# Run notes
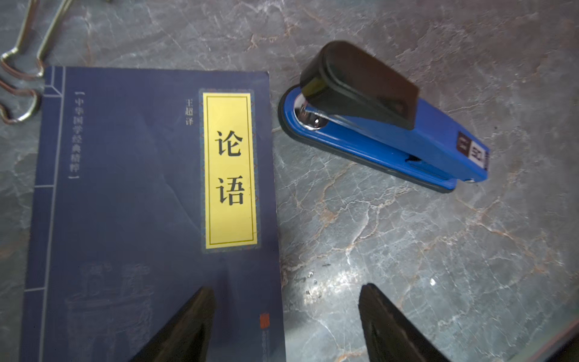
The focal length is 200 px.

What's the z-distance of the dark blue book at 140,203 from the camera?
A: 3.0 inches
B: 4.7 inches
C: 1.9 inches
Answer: B
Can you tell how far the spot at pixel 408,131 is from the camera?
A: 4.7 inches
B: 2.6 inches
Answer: A
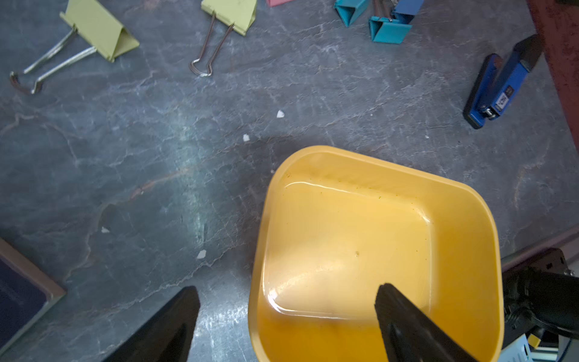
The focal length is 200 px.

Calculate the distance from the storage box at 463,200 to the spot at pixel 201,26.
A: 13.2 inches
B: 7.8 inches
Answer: A
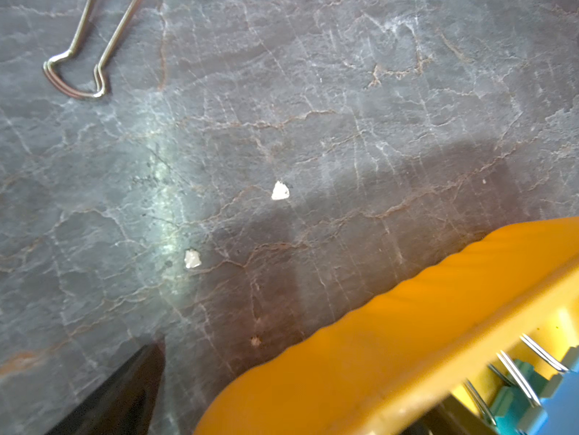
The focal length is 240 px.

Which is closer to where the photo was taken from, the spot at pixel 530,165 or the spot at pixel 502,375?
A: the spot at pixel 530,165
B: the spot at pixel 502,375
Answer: B
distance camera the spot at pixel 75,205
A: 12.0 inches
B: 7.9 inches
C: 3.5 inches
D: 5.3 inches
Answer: C
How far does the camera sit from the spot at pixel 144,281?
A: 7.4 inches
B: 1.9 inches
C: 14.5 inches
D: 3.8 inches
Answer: D
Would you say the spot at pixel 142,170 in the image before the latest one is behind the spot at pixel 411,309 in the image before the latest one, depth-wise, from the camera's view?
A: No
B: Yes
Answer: B
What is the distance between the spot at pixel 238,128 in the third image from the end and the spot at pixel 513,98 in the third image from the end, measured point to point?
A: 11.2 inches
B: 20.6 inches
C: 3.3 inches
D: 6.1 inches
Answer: A
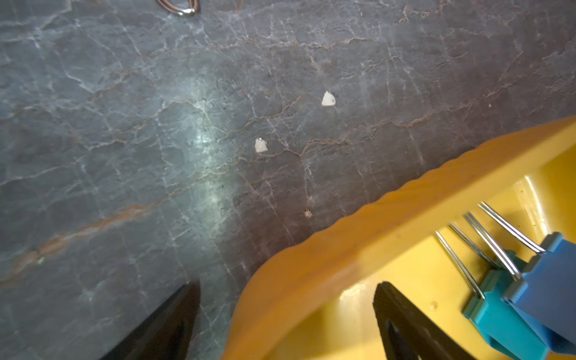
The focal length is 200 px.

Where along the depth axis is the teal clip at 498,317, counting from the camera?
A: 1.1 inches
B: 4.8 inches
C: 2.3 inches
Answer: B
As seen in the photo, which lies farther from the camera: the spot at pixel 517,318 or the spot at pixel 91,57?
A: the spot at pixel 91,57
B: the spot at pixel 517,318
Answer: B
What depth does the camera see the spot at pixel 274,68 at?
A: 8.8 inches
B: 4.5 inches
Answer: B
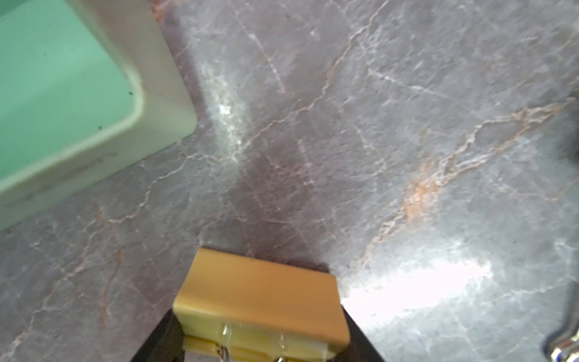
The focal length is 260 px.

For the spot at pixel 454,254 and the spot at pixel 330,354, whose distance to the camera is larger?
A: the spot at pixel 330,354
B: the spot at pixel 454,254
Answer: B
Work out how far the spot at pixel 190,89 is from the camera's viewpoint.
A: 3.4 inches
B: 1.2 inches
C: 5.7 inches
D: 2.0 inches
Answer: A
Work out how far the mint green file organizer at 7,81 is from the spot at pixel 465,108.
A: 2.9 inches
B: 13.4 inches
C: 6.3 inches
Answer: C
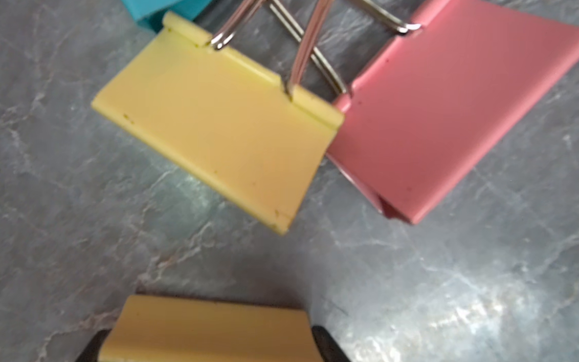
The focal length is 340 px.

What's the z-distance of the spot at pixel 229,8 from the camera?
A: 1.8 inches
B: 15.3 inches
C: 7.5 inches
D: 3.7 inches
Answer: D
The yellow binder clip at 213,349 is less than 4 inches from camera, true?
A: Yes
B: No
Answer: A
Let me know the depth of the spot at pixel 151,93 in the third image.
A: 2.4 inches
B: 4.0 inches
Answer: B
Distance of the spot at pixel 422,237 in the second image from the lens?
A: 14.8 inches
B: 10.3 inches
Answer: B
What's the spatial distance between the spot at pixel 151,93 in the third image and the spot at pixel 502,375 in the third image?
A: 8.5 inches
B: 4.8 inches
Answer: A
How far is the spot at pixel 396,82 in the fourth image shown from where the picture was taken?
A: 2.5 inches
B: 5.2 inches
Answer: B
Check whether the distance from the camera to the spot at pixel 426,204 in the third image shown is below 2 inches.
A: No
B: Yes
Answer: A
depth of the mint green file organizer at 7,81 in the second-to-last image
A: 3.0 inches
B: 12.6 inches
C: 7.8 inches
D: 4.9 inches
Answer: A
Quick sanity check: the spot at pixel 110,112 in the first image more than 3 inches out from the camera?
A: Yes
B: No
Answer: A
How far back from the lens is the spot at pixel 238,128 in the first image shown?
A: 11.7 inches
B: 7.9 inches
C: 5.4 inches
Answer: C
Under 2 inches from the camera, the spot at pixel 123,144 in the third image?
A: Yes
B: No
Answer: B
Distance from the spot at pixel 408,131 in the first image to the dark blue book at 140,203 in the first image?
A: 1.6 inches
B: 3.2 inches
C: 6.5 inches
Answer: C
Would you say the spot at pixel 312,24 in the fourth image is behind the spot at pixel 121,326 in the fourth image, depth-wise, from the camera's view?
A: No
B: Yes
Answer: B
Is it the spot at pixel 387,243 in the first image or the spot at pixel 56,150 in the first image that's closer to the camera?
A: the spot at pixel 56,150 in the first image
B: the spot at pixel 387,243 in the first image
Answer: A
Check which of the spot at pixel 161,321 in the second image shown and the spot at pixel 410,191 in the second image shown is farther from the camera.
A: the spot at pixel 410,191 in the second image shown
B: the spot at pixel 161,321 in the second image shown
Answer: A
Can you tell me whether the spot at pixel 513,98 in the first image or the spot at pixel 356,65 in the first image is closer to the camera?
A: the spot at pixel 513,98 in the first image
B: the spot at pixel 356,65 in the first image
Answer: B
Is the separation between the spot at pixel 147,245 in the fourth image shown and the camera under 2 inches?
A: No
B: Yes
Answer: A
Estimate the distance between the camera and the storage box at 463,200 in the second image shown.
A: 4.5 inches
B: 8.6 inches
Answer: B
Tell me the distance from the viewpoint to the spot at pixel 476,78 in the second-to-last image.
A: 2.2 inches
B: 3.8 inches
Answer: B
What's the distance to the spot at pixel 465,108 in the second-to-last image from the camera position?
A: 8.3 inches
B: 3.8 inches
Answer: B
